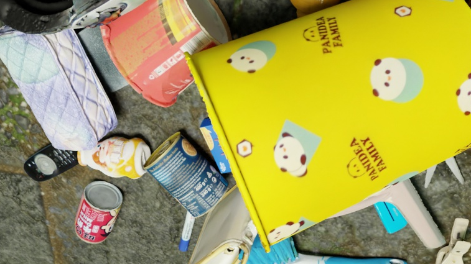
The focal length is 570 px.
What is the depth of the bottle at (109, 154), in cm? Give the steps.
Edge pixels: (77, 152), (150, 155)
Physical span ≈ 11.2 cm
Span in the image = √((150 - 77)² + (155 - 152)²) = 73 px
Depth = focal length · physical span / span in the image = 570 · 11.2 / 73 = 87.5 cm
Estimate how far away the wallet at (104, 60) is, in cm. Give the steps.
Edge pixels: (86, 28), (118, 90)
Physical span ≈ 9.5 cm
Span in the image = √((118 - 86)² + (90 - 28)²) = 70 px
Depth = focal length · physical span / span in the image = 570 · 9.5 / 70 = 77.4 cm
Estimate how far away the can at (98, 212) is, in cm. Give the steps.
Edge pixels: (107, 182), (87, 243)
Physical span ≈ 10.8 cm
Span in the image = √((107 - 87)² + (243 - 182)²) = 64 px
Depth = focal length · physical span / span in the image = 570 · 10.8 / 64 = 96.2 cm
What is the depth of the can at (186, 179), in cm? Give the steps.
Edge pixels: (158, 146), (215, 204)
Physical span ≈ 12.0 cm
Span in the image = √((215 - 158)² + (204 - 146)²) = 81 px
Depth = focal length · physical span / span in the image = 570 · 12.0 / 81 = 84.4 cm
